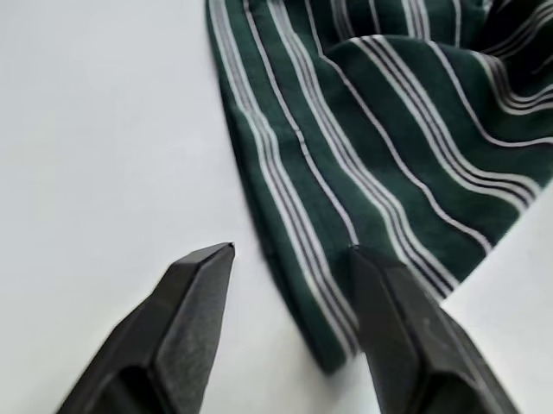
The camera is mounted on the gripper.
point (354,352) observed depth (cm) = 9
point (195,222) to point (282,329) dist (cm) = 6
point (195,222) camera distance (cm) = 11
